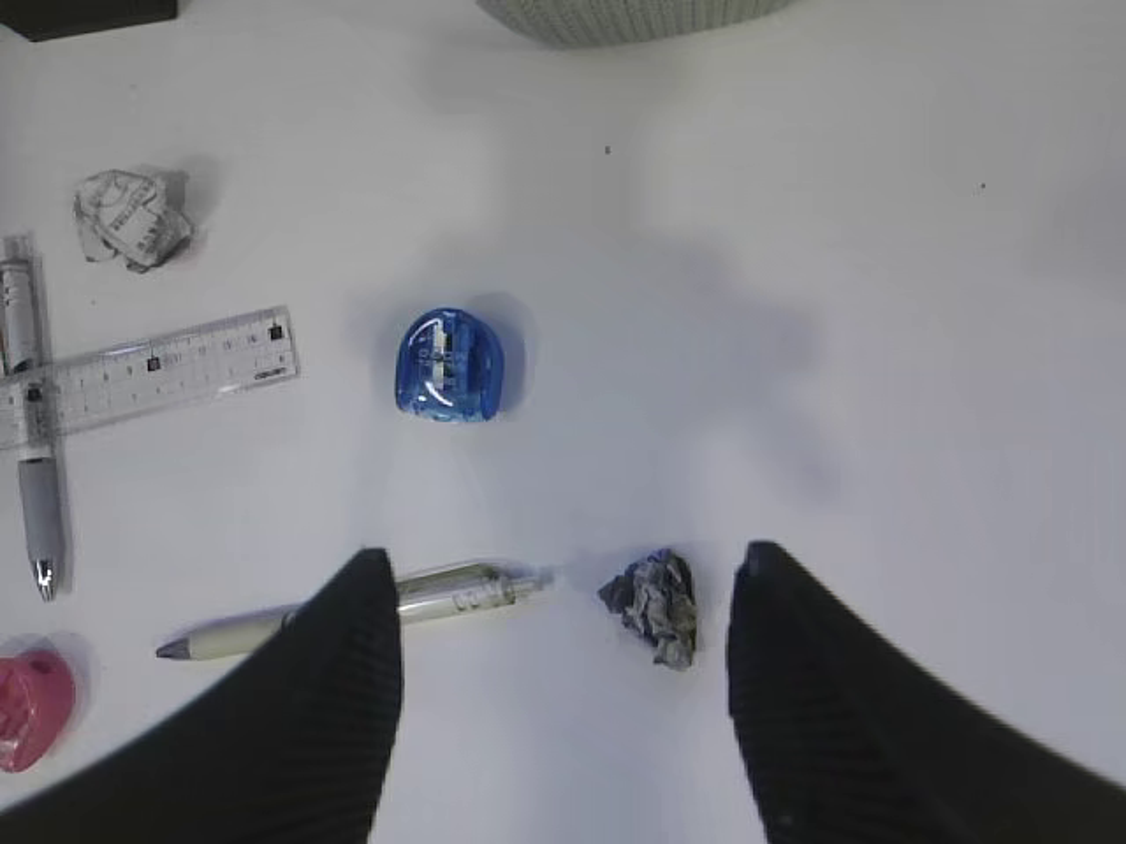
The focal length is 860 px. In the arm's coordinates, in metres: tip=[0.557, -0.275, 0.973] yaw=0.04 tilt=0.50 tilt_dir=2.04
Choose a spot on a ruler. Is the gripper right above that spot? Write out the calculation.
Ruler: pixel (220, 359)
Where the gripper would land: (665, 472)
Gap right in the picture: about -0.173 m
Gap up in the picture: about 0.043 m
Picture right, in the arm's axes = (cos(yaw), sin(yaw)) = (cos(0.04), sin(0.04)) = (0.999, 0.040)
Picture up, in the arm's axes = (-sin(yaw), cos(yaw)) = (-0.040, 0.999)
Move = gap right * picture right + gap up * picture up = -0.173 * (0.999, 0.040) + 0.043 * (-0.040, 0.999) = (-0.175, 0.036) m
New position = tip + move = (0.557, -0.275) + (-0.175, 0.036) = (0.382, -0.239) m
Distance to move = sqrt((-0.175)^2 + 0.036^2) = 0.179 m
Lined up (within 0.02 m)? 0.179 >= 0.02, so no
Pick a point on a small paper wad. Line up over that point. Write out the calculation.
Small paper wad: pixel (127, 218)
Where the gripper would land: (665, 472)
Gap right in the picture: about -0.200 m
Gap up in the picture: about 0.096 m
Picture right, in the arm's axes = (cos(yaw), sin(yaw)) = (cos(0.04), sin(0.04)) = (0.999, 0.040)
Picture up, in the arm's axes = (-sin(yaw), cos(yaw)) = (-0.040, 0.999)
Move = gap right * picture right + gap up * picture up = -0.200 * (0.999, 0.040) + 0.096 * (-0.040, 0.999) = (-0.204, 0.088) m
New position = tip + move = (0.557, -0.275) + (-0.204, 0.088) = (0.353, -0.187) m
Distance to move = sqrt((-0.204)^2 + 0.088^2) = 0.222 m
Lined up before the move (within 0.02 m)? 0.222 >= 0.02, so no
